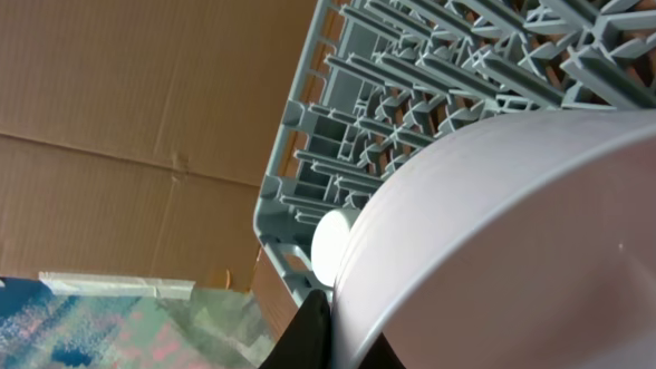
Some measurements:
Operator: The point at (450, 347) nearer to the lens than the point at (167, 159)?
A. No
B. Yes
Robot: B.
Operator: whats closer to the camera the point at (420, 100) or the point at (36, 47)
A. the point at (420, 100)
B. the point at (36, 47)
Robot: A.
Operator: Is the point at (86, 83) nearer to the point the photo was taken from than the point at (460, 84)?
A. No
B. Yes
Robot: A.
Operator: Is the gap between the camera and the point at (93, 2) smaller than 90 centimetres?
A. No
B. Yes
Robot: B.
